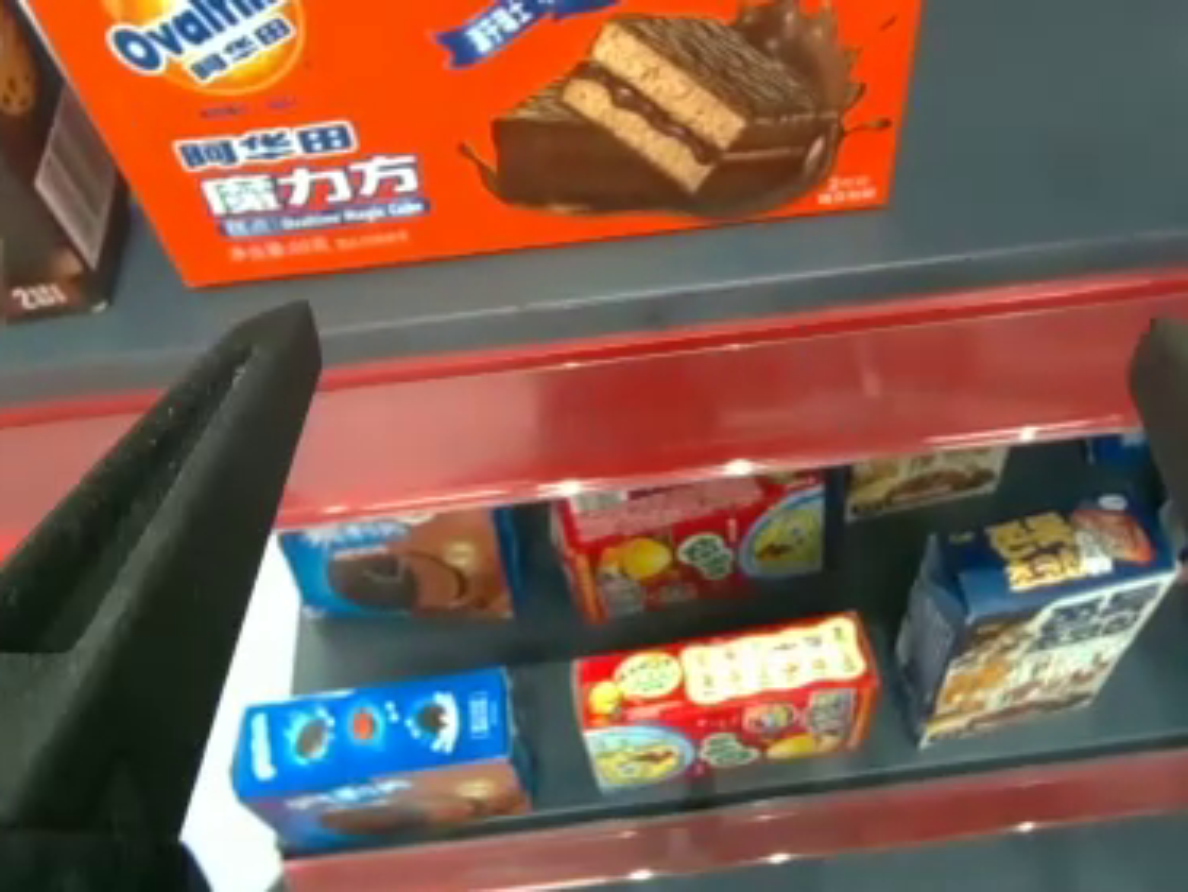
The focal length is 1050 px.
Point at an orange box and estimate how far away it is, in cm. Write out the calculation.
Position in the image: (444, 39)
Edge pixels: (58, 54), (909, 54)
Apparent size = 909 - 58 = 851 px
Real size ≈ 17.9 cm
Distance from the camera = focal length · real size / apparent size = 1050 · 17.9 / 851 = 22.1 cm
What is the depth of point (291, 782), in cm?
54.1
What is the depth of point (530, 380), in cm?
25.4
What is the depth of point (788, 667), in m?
0.548
